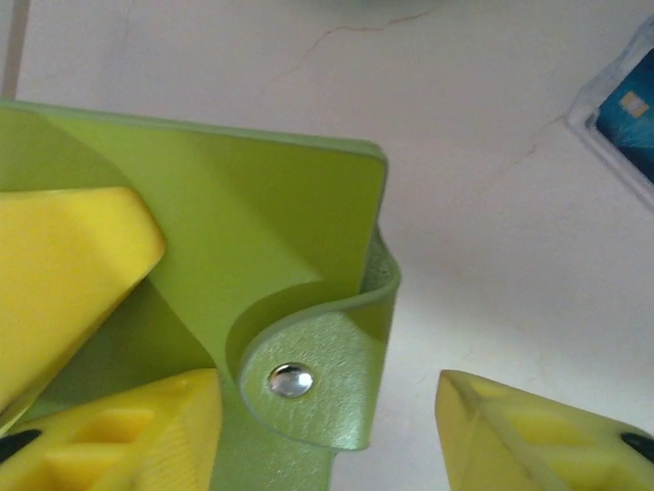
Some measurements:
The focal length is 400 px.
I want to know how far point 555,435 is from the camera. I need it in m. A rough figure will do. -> 0.07 metres
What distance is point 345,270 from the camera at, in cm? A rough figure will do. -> 8 centimetres
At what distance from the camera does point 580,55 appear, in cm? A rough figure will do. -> 21 centimetres
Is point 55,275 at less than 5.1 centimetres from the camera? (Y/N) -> N
